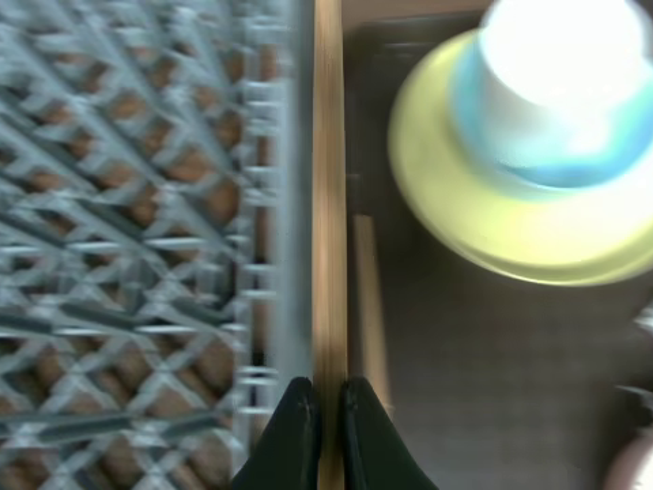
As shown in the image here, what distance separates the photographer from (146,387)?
0.865 ft

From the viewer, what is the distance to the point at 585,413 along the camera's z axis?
0.24 metres

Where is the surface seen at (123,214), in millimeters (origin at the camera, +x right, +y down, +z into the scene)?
(-138, -21, 297)

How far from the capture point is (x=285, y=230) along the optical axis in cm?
18.8

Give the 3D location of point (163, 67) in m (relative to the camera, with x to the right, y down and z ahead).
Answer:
(-0.124, -0.135, 0.334)

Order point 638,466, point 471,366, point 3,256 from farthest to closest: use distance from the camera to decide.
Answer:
point 3,256 → point 471,366 → point 638,466

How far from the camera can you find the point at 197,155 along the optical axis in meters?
0.31

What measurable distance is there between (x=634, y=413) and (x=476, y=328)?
9.4 centimetres

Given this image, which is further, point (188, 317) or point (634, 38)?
point (188, 317)

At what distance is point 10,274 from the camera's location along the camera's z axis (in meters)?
0.28

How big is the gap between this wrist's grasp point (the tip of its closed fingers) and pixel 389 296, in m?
0.18

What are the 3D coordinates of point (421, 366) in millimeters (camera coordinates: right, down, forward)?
(56, 72, 260)

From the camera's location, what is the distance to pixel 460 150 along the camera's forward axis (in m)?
0.29

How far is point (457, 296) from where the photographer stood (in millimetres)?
270

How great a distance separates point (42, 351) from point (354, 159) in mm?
235

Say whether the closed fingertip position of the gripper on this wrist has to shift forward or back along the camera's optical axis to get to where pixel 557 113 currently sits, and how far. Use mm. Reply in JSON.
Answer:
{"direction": "forward", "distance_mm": 114}

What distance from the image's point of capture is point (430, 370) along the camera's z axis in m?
0.26

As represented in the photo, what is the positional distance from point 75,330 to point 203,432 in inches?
3.98

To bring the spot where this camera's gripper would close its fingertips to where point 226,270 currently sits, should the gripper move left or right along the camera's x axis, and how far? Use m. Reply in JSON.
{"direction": "left", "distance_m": 0.060}

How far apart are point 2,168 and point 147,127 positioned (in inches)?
4.22

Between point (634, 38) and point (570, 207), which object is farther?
point (570, 207)

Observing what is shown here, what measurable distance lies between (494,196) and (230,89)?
0.19m

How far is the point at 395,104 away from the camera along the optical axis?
312mm

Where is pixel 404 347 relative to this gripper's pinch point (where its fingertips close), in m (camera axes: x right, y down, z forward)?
(0.048, 0.027, 0.169)

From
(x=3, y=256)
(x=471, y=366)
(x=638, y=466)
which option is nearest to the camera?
(x=638, y=466)

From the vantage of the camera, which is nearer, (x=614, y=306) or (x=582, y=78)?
(x=582, y=78)

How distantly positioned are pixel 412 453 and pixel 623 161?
0.650 feet
